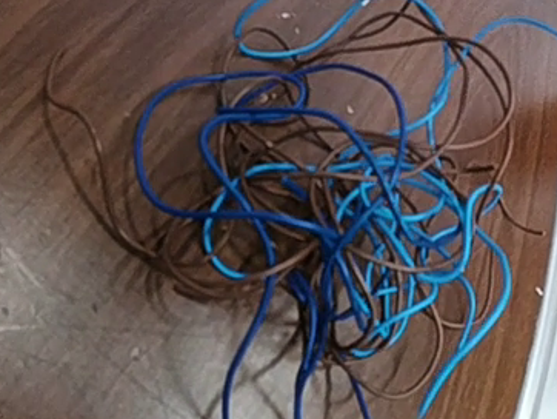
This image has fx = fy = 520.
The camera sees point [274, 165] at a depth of 6.5 inches.
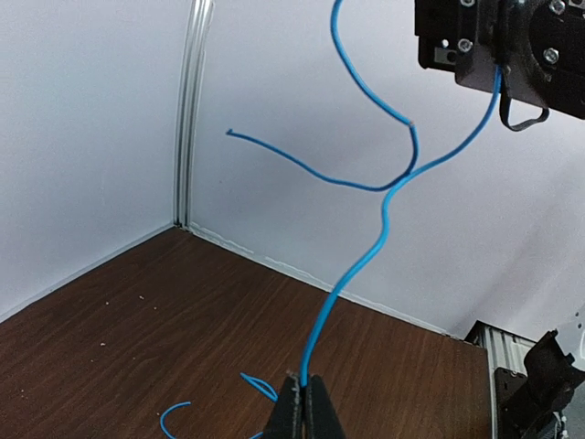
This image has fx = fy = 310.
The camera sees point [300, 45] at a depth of 18.9 inches.
